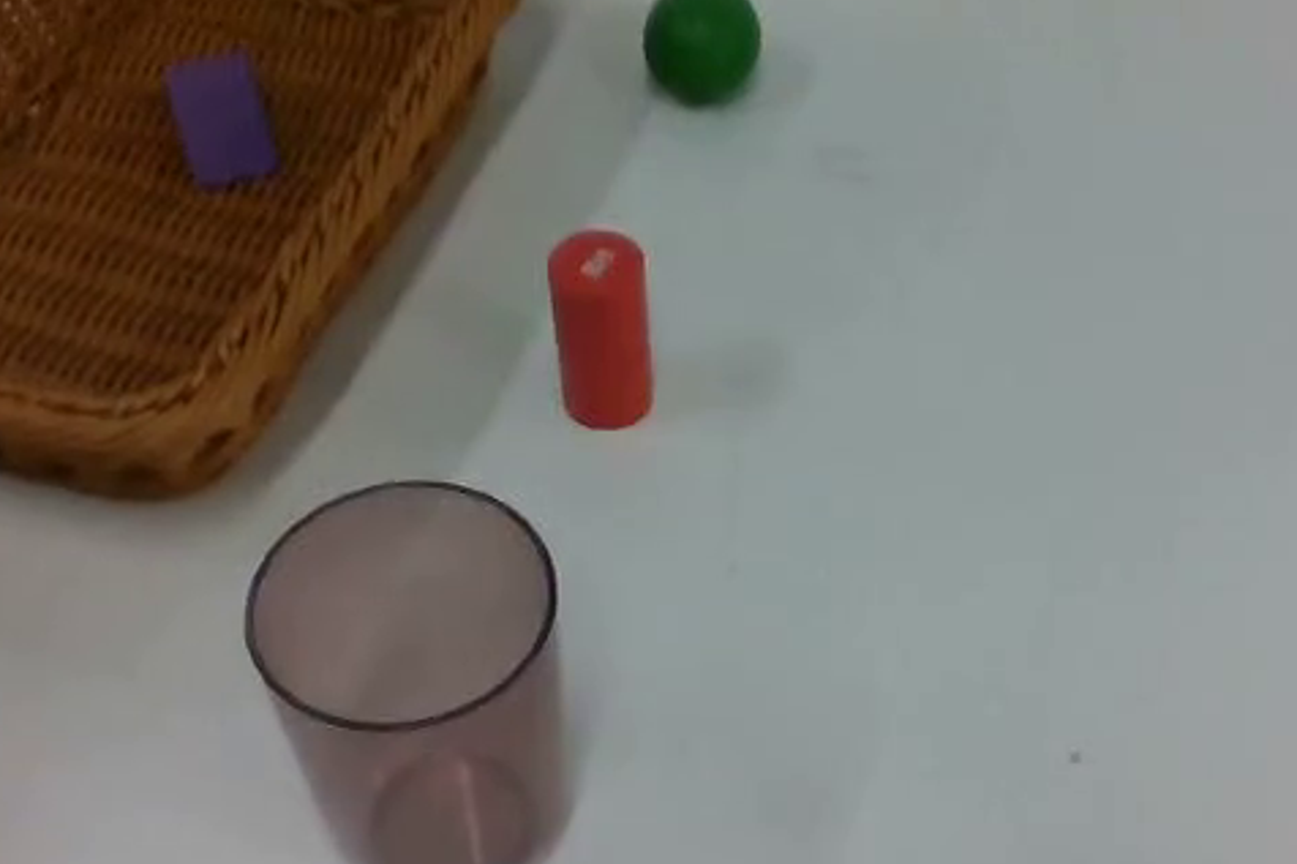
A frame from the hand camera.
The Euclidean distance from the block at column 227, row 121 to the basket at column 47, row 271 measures 0.080 meters.
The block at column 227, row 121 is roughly 0.032 meters across.
